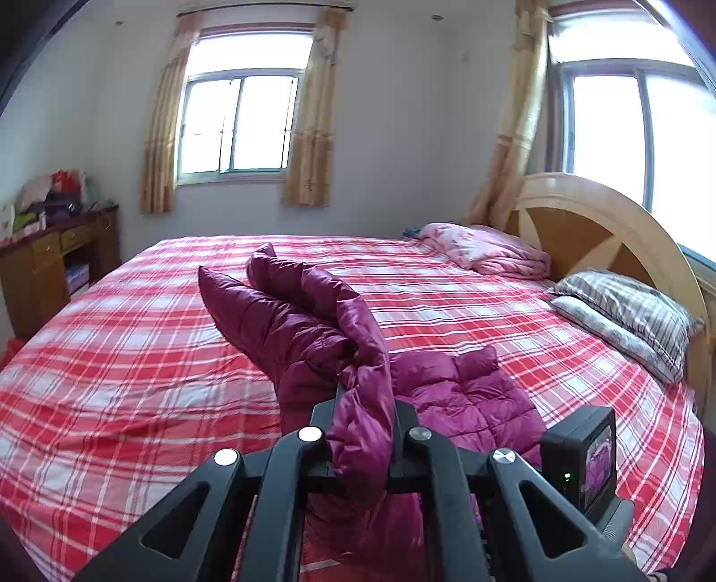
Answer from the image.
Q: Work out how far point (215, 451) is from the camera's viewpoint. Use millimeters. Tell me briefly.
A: Measured from the camera, point (215, 451) is 247 millimeters away.
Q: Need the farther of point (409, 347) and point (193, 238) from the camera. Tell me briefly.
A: Between point (409, 347) and point (193, 238), the one lying at greater depth is point (193, 238).
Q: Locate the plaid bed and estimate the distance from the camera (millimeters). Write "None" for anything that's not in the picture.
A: (134, 381), 307 millimeters
